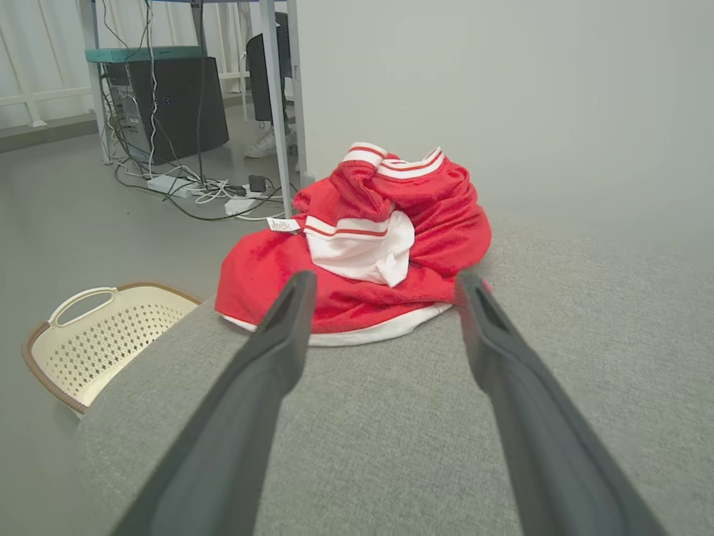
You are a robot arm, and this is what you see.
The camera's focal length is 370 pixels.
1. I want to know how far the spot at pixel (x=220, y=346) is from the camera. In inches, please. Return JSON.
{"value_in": 11.1}
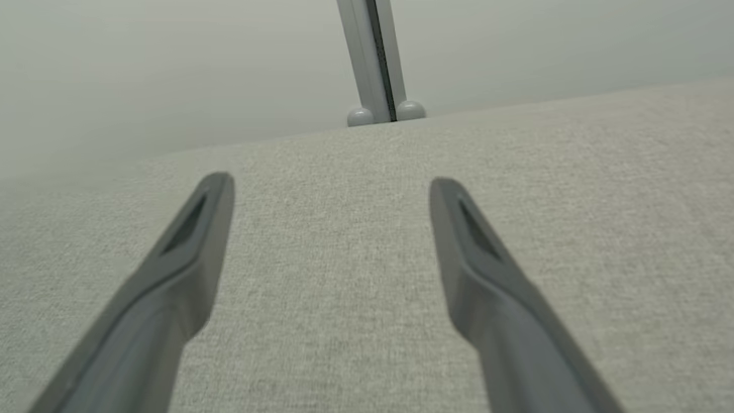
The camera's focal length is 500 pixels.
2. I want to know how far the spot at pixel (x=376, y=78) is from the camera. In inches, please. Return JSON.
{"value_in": 26.3}
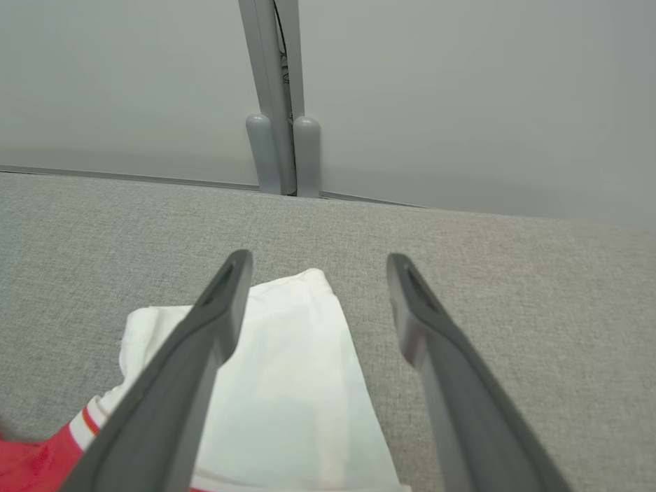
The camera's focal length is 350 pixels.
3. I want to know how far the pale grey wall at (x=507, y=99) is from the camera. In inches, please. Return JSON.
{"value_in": 16.3}
